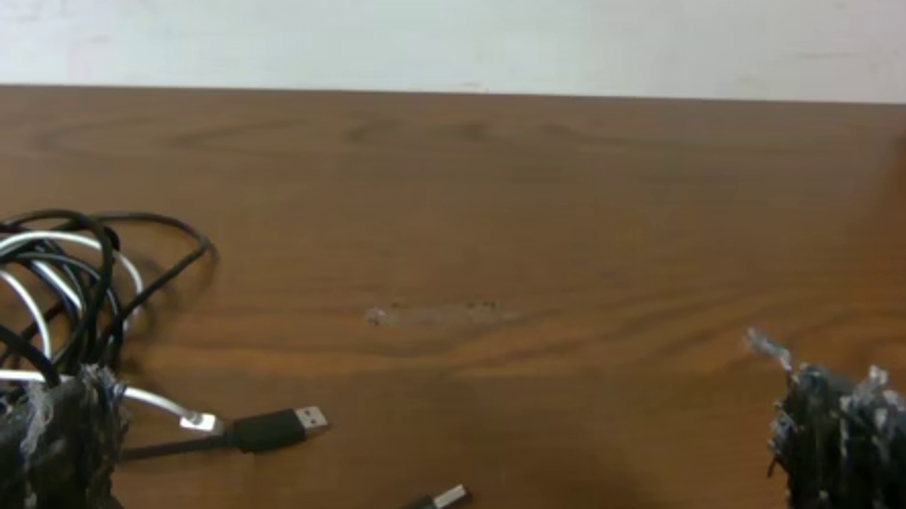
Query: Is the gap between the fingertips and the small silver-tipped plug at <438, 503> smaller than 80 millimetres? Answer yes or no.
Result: no
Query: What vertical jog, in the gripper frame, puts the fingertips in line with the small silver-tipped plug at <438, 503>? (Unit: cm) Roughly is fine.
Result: 15 centimetres down
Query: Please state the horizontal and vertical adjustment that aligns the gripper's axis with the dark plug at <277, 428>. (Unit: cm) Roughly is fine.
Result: 7 centimetres to the left / 14 centimetres down
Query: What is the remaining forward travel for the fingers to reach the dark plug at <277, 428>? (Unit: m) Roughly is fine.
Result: approximately 0.15 metres
